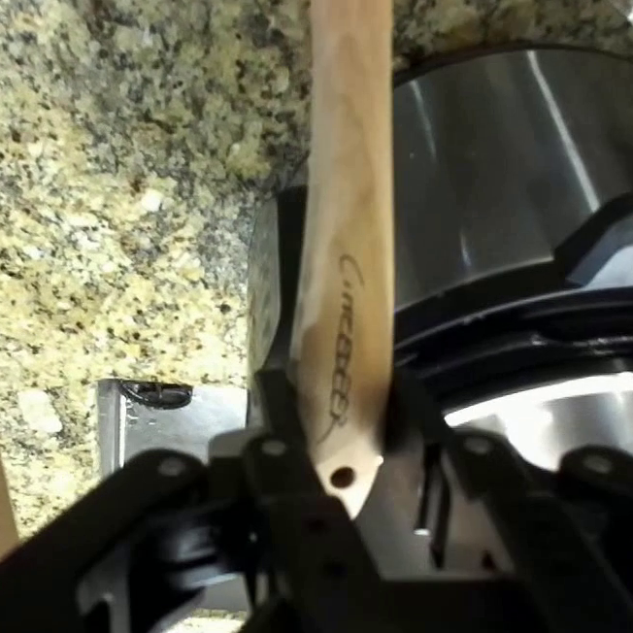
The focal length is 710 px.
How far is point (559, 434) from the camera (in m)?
0.39
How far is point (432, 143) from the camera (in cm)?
29.8
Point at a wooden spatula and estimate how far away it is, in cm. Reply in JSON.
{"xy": [344, 312], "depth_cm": 15.9}
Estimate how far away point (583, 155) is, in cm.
27.1
